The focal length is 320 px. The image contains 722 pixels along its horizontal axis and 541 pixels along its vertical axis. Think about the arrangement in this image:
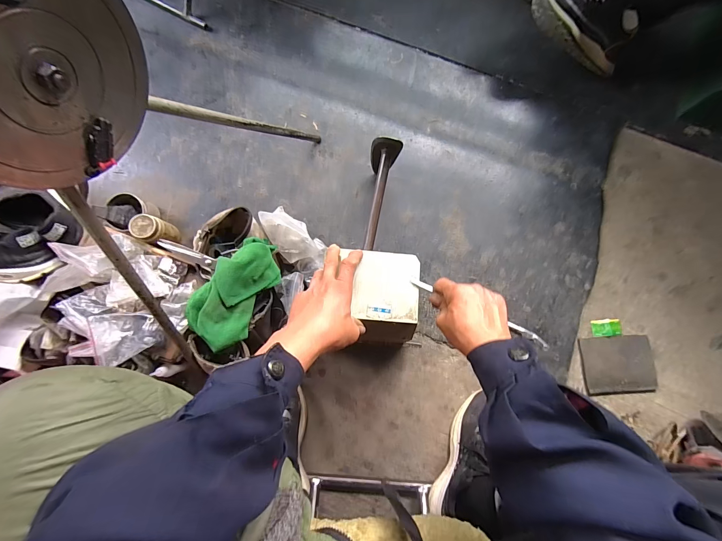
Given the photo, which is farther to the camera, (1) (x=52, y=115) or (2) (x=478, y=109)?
(2) (x=478, y=109)

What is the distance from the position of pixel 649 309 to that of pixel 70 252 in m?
1.098

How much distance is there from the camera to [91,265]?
491mm

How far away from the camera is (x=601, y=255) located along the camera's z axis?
2.336 ft

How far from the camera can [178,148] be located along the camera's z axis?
0.679m

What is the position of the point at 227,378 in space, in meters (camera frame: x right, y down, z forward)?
(-0.121, 0.099, 0.290)

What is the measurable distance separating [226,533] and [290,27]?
0.870m

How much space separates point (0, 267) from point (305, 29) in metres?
0.752

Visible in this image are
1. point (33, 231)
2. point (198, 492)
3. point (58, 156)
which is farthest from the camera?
point (33, 231)

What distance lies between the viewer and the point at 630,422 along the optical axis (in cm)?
66.1

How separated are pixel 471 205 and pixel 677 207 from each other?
467 mm

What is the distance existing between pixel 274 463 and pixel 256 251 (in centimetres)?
35.6

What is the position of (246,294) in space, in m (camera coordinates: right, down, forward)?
(-0.199, 0.042, 0.555)

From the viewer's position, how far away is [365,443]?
2.037 ft

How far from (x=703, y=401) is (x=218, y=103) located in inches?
47.85

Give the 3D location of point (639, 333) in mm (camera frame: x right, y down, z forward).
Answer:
(606, 138, 695)

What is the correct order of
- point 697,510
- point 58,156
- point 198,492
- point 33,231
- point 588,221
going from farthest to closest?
point 588,221, point 33,231, point 58,156, point 697,510, point 198,492

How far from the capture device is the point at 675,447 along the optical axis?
64.3cm

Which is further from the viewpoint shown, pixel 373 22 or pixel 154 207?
pixel 373 22

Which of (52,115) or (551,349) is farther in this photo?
(551,349)

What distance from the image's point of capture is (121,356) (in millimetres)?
507

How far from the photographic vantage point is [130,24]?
270 mm

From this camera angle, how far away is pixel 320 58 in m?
0.714
